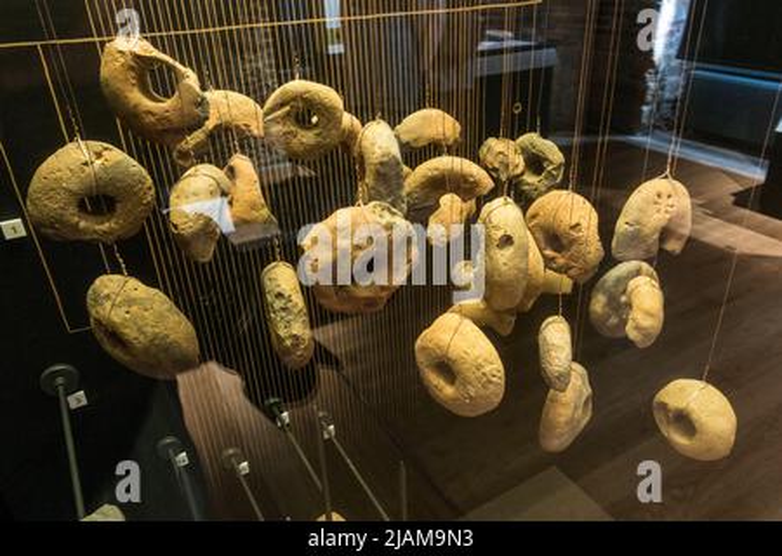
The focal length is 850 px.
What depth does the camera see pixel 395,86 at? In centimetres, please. Approximately 77.5 centimetres.
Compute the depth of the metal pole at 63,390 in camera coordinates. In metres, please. Its depth is about 0.770 metres.
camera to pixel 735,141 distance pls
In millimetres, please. Approximately 885 millimetres.
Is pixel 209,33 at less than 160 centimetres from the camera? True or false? True
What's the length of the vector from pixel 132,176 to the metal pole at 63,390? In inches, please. Approximately 10.1 inches.
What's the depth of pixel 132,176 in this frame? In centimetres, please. It's 61.9 centimetres away.
